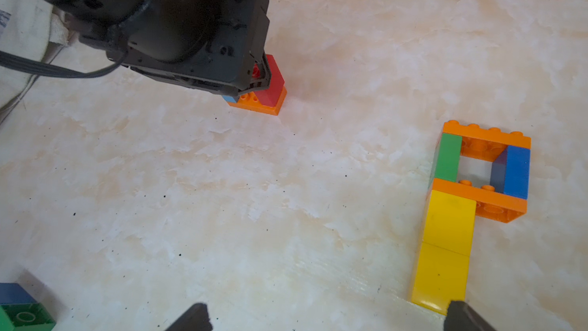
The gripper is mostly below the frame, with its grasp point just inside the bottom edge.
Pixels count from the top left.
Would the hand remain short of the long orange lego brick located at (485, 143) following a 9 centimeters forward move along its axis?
Yes.
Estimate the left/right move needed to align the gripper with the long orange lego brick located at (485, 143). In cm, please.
Right 13.0 centimeters.
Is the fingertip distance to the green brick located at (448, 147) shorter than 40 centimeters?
Yes.
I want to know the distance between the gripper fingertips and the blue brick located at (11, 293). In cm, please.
34.4 centimeters.
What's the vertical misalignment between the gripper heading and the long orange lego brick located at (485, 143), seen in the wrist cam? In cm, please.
Up 0.7 centimeters.
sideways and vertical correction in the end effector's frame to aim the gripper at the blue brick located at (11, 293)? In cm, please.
Left 30.0 centimeters, down 12.5 centimeters.
